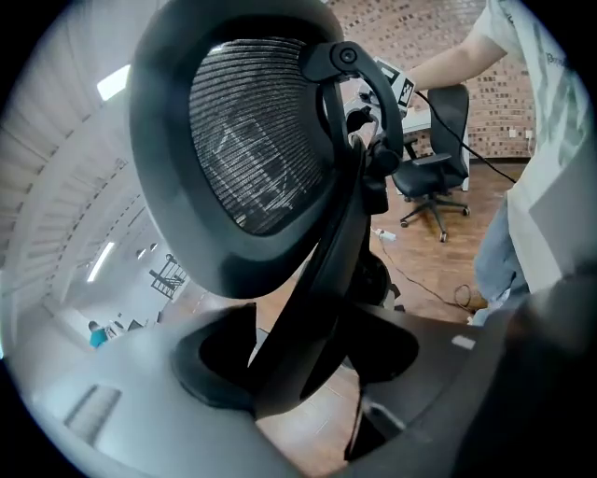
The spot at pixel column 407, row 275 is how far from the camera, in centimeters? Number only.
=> 87.3
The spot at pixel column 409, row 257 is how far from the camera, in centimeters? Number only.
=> 94.0
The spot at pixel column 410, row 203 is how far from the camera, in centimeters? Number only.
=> 123.7
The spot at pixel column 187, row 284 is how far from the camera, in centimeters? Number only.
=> 429.6
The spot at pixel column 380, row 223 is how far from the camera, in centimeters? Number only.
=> 133.8
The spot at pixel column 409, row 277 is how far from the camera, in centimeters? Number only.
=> 84.9
